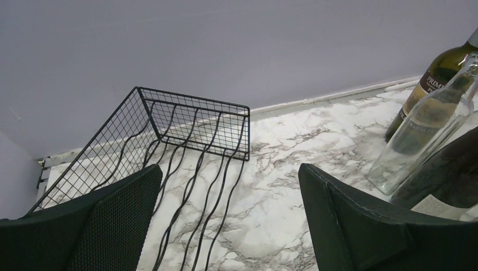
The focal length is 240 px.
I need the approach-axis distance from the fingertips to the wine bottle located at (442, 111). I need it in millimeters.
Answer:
Roughly 141 millimetres ahead of the tips.
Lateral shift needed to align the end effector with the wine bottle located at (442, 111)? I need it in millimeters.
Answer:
266 millimetres right or so.
